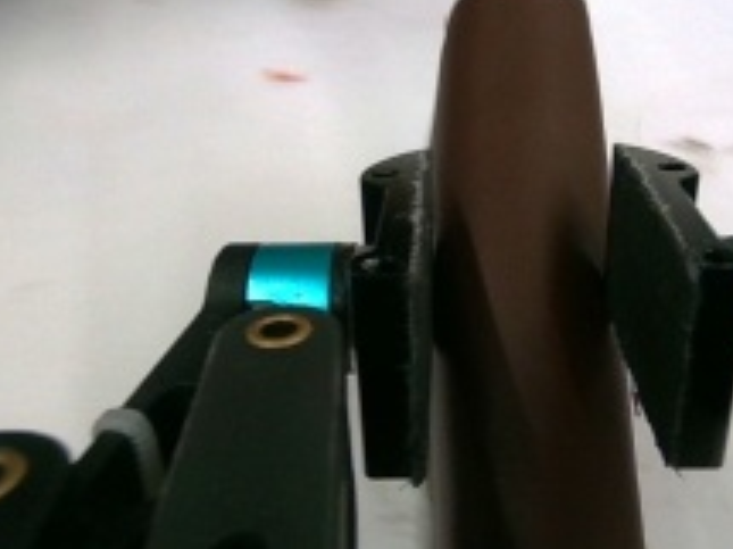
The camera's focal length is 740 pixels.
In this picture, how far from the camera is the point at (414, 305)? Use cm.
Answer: approximately 8.6 centimeters
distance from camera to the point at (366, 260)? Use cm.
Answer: approximately 8.8 centimeters
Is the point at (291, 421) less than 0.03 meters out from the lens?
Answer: no
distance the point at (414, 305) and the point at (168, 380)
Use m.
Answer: approximately 0.028 meters
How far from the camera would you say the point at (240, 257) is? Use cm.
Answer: approximately 9.5 centimeters
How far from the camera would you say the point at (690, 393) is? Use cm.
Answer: approximately 8.3 centimeters
